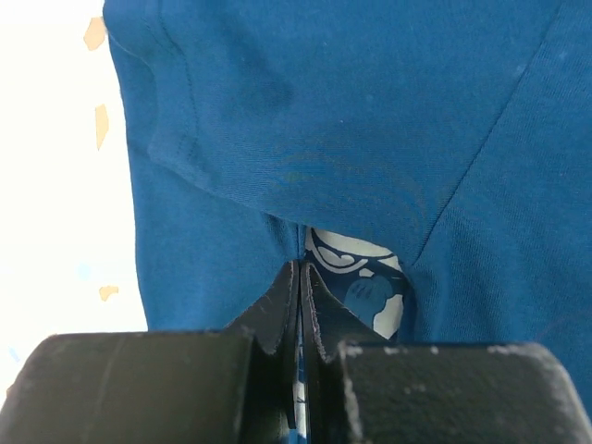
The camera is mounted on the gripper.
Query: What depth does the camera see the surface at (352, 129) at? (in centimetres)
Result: The depth is 14.5 cm.
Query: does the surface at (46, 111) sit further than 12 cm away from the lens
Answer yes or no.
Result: Yes.
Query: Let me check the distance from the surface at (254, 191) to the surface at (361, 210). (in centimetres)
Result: I get 4.6 cm.
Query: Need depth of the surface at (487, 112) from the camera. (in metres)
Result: Approximately 0.134 m.
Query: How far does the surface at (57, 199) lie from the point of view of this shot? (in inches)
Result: Somewhere near 8.4 in.
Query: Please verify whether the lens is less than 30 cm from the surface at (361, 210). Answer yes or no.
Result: Yes.
